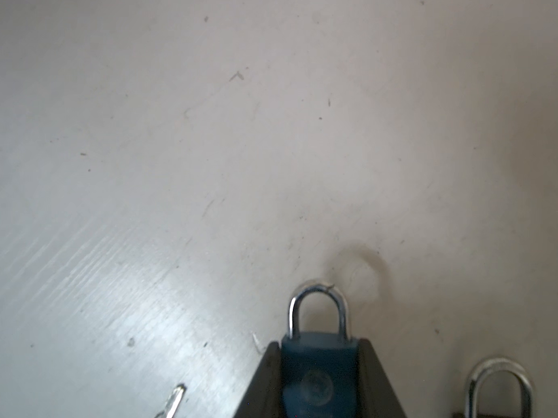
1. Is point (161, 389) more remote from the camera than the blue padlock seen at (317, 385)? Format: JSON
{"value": true}
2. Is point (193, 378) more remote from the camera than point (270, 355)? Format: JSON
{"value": true}
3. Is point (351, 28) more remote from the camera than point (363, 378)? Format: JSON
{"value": true}
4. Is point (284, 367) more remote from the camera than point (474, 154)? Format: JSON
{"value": false}
